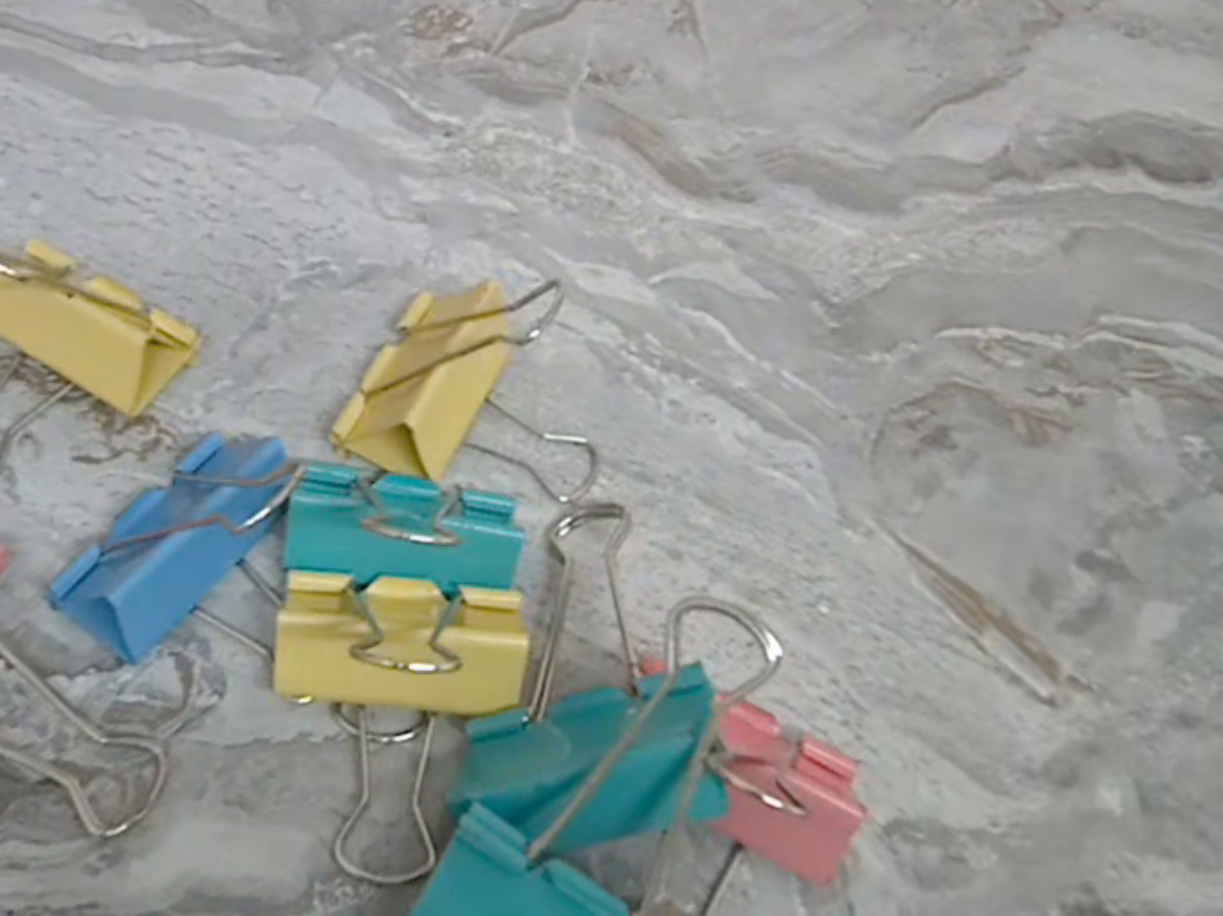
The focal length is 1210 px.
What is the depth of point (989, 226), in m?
0.373
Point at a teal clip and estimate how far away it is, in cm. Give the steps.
Location: (374, 522)
Edges: (288, 515), (522, 548)
Size in pixels = √((522 − 288)² + (548 − 515)²) = 236 px
Real size ≈ 4.9 cm
Depth = focal length × real size ÷ size in pixels = 1210 × 4.9 ÷ 236 = 25.1 cm
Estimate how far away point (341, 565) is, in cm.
24.6
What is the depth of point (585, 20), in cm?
39.6
